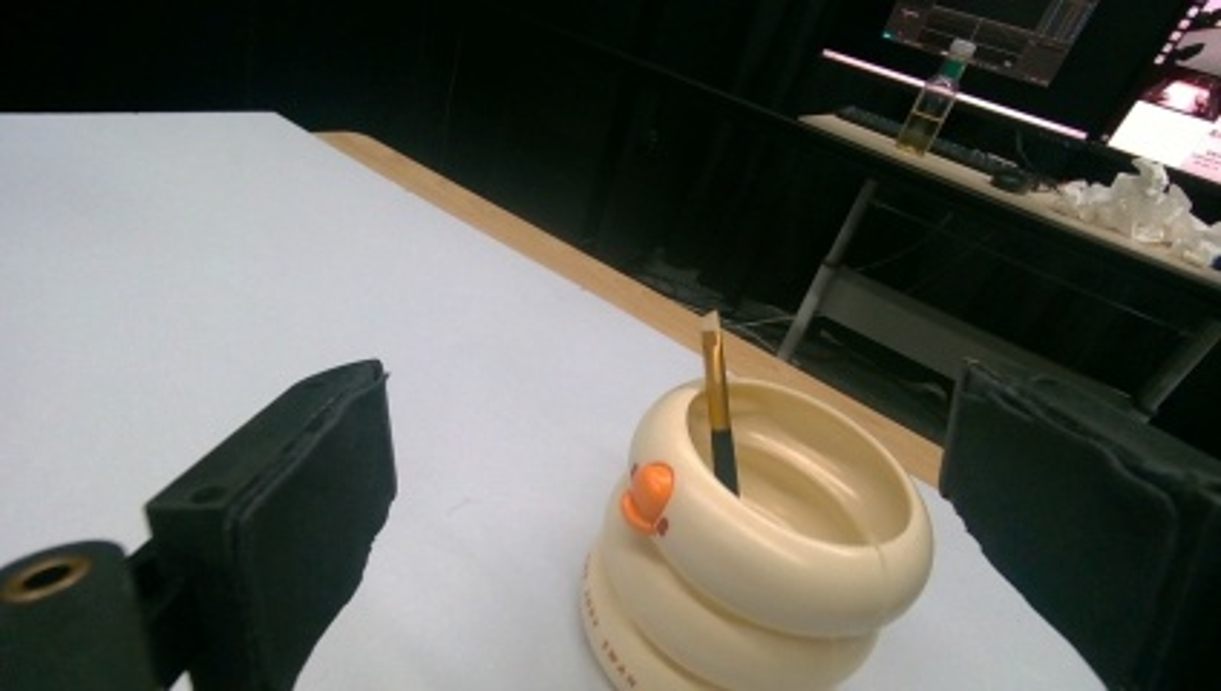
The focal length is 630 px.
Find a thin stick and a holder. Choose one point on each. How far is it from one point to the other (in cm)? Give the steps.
Thin stick: pixel (715, 413), depth ≈ 22.1 cm
Holder: pixel (755, 554), depth ≈ 17.5 cm
Difference across the image ≈ 3.5 cm
Depth difference = 22.1 − 17.5 = 4.6 cm
Total distance = √(difference across the image² + depth difference²) = √(3.5² + 4.6²) = 5.8 cm
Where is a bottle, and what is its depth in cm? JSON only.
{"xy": [934, 99], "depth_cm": 120.3}
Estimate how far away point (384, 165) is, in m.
0.639
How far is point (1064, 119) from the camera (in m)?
1.328
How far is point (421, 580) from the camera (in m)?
0.243
